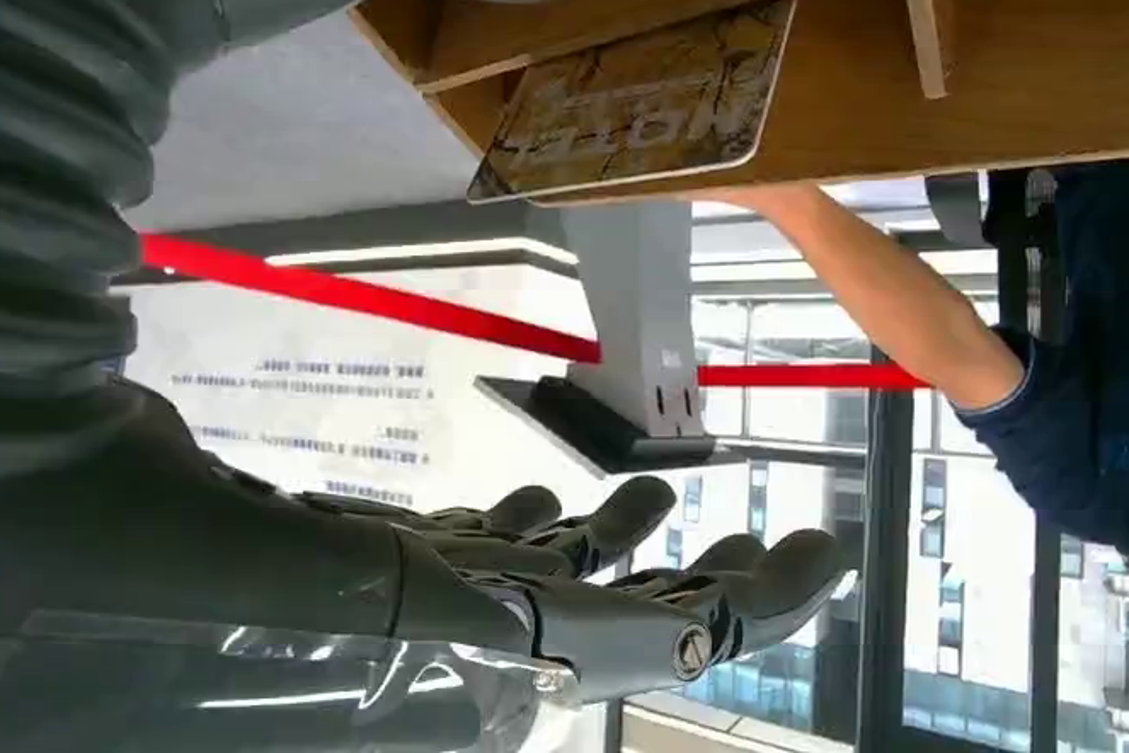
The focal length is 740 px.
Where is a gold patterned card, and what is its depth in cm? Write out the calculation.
Pixel: (642, 109)
Opposite edges: (486, 156), (777, 75)
Span in pixels = sqrt((777 - 486)**2 + (156 - 75)**2) = 302 px
True span ~ 5.3 cm
Distance from the camera = focal length * true span / span in pixels = 740 * 5.3 / 302 = 13.0 cm
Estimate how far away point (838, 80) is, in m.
0.144
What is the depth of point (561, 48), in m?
0.141
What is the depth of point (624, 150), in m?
0.117
